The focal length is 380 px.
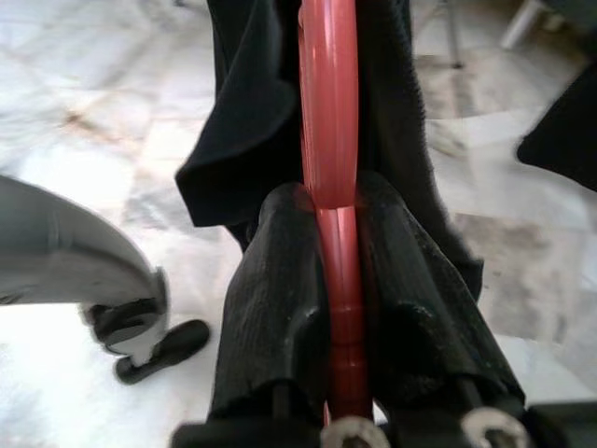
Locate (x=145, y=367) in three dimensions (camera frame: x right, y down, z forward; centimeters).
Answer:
(-27.9, 27.1, 68.8)

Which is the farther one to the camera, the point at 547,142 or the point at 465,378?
the point at 547,142

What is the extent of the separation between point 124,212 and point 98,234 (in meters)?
0.633

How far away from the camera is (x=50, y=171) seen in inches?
36.62

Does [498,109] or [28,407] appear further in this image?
[498,109]

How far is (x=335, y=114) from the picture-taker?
0.070 meters

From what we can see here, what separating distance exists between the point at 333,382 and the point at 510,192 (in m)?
1.068

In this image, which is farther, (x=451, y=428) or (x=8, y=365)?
(x=8, y=365)

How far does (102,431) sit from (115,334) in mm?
385

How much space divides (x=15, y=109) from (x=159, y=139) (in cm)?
41.4

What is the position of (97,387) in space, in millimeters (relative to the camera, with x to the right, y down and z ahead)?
(-372, 311, 694)

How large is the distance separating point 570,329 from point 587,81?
528 mm

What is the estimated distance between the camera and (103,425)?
2.186ft

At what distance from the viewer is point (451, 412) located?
0.205ft

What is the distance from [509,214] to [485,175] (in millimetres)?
124

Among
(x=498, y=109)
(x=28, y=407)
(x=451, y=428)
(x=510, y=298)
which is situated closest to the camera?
(x=451, y=428)

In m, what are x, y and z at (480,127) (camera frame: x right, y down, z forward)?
(0.534, -0.270, 1.087)

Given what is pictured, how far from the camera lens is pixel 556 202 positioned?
972 millimetres

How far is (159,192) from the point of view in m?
0.915

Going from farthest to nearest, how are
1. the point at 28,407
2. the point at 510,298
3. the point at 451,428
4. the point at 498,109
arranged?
the point at 498,109 → the point at 510,298 → the point at 28,407 → the point at 451,428

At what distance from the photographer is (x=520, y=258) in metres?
0.889

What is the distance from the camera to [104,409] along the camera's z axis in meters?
0.678

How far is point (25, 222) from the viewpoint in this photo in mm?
248
